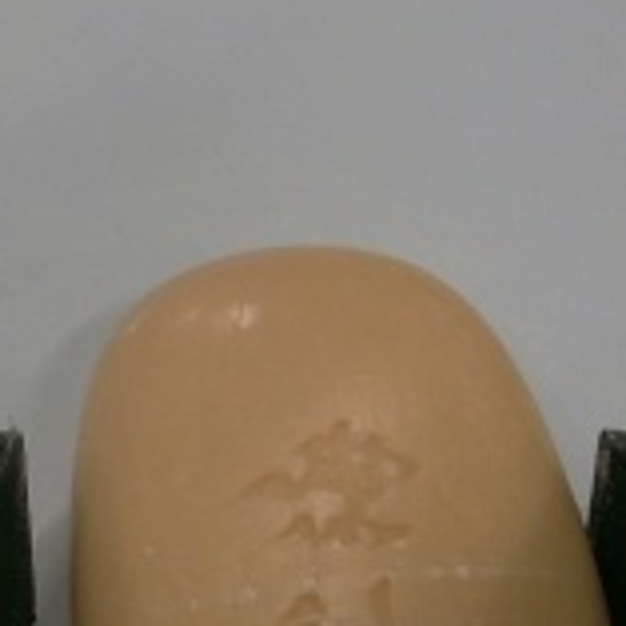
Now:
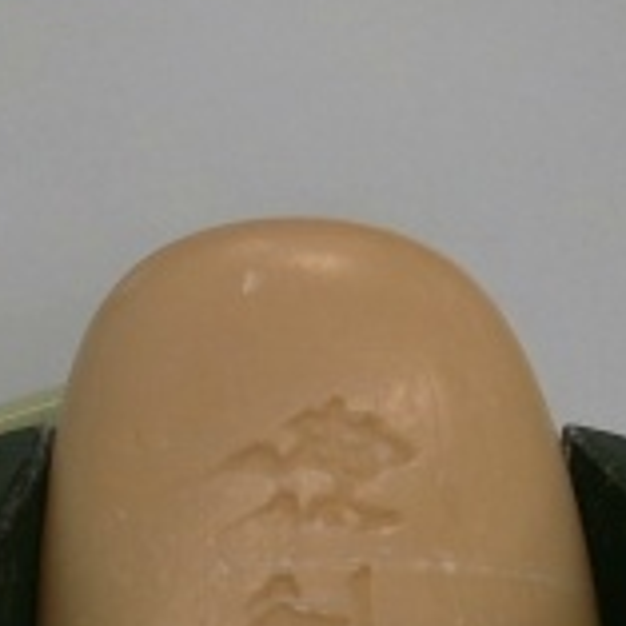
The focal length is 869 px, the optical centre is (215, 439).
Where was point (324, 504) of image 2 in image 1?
moved
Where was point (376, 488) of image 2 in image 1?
moved
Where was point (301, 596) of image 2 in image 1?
moved
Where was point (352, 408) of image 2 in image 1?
moved
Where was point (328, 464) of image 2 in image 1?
moved
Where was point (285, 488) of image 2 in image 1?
moved
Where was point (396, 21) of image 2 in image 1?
out of view
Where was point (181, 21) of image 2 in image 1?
out of view
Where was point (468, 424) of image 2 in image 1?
moved
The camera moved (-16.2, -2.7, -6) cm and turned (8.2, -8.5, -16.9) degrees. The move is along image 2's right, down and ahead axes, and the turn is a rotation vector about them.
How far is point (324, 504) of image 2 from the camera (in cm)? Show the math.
Match in image 1: it moved, so can't triangulate
Depth by eye ≈ 7.9 cm
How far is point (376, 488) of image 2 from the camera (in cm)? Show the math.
Match in image 1: it moved, so can't triangulate
Depth by eye ≈ 8.0 cm
